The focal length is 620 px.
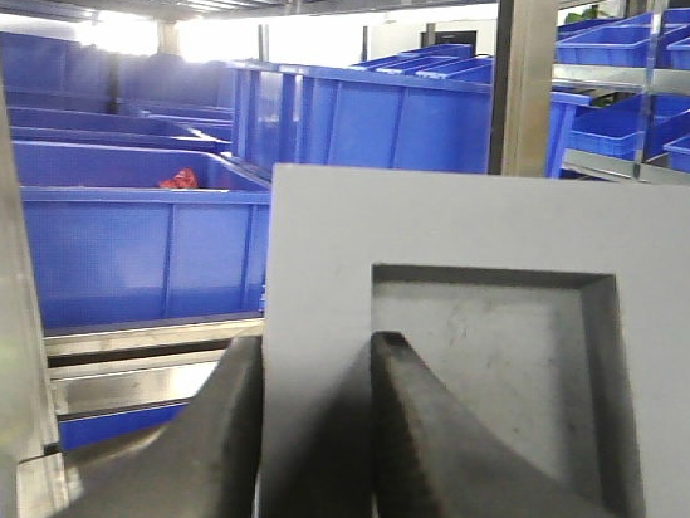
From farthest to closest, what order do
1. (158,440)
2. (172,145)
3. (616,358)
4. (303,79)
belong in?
(172,145) → (303,79) → (616,358) → (158,440)

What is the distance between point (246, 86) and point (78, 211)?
1.283 ft

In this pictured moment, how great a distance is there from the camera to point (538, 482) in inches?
2.95

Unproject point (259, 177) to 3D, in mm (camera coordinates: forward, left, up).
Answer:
(862, 119, 113)

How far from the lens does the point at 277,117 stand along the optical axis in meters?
0.869

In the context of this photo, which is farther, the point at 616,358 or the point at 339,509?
the point at 616,358

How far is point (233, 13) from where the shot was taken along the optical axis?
6.094 ft

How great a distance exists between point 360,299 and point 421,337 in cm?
3.9

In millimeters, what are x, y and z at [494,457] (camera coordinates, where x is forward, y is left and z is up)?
(80, -18, -24)

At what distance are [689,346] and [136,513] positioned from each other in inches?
4.29

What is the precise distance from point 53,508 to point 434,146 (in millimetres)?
617

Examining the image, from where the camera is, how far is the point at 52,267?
0.672 meters

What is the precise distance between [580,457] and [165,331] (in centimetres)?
63.5

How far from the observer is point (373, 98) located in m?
0.796

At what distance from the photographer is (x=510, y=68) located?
0.779 metres

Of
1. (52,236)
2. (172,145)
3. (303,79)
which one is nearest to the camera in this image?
(52,236)

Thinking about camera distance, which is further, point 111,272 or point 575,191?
point 111,272

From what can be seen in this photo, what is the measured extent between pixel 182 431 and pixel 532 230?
7.8cm

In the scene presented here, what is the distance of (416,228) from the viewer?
0.120m

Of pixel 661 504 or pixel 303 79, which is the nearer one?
pixel 661 504

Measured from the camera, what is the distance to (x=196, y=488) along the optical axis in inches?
2.78

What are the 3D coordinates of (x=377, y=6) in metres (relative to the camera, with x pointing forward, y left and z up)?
(1.243, -0.067, 0.512)

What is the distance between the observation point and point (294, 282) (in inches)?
4.49
